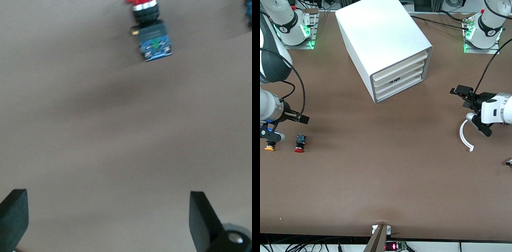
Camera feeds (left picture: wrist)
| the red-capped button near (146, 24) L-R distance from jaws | right by 3.2 centimeters |
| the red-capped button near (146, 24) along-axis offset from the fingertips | 17.1 centimeters |
